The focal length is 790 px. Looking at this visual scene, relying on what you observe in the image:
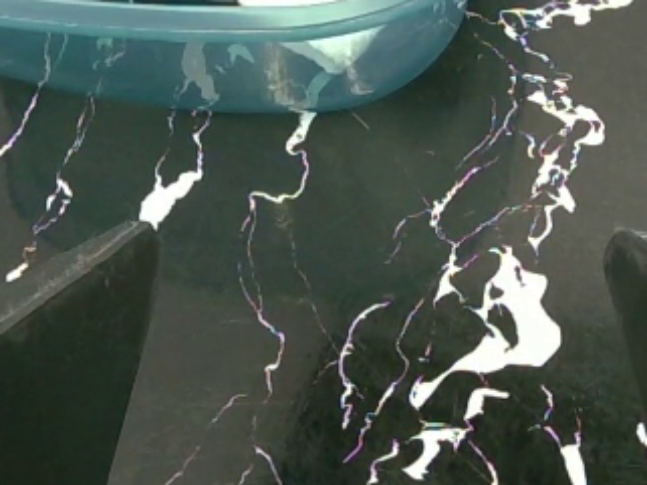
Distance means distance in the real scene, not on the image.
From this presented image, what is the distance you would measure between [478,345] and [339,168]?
7.9cm

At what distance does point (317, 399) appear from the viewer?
0.236 metres

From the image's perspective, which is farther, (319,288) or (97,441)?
(319,288)

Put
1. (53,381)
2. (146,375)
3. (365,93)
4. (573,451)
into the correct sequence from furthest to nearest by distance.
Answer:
(365,93)
(146,375)
(573,451)
(53,381)

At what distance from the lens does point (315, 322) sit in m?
0.247

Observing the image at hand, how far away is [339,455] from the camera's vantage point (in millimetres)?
227

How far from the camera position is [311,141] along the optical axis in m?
0.280

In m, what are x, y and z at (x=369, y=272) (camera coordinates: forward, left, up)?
(0.253, -0.015, -0.009)

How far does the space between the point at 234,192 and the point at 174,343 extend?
56 mm

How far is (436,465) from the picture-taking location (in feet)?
0.727

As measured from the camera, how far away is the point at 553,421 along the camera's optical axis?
222 millimetres

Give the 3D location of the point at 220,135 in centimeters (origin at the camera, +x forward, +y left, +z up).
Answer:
(28.7, 3.7, 3.9)

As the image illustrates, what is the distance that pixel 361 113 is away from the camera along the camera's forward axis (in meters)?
0.283

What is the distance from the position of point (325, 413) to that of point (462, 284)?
5.7 centimetres

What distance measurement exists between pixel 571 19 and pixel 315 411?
17.6cm

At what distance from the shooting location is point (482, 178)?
26.3cm

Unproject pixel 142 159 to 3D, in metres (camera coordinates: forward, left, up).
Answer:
(0.287, 0.065, 0.030)

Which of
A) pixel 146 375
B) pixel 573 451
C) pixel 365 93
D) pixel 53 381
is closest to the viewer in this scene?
pixel 53 381

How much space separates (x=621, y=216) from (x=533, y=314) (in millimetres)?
46

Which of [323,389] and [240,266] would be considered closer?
[323,389]

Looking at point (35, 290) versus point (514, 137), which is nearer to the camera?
point (35, 290)

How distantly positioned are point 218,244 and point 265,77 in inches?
2.26

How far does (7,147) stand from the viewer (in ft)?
0.977
